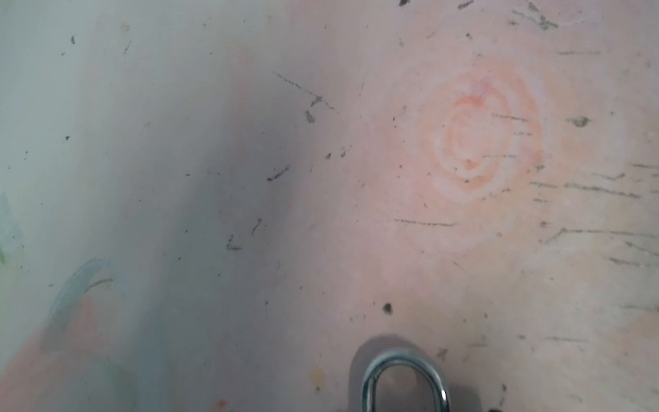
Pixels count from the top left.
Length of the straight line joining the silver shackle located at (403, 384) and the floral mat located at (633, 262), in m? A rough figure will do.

around 0.07 meters

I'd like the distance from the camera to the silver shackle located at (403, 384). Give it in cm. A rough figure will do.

around 10 centimeters

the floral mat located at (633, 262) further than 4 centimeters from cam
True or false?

true

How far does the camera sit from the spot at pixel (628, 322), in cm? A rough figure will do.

around 8 centimeters

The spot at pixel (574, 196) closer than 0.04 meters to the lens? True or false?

false

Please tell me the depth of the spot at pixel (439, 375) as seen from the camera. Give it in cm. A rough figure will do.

around 10 centimeters

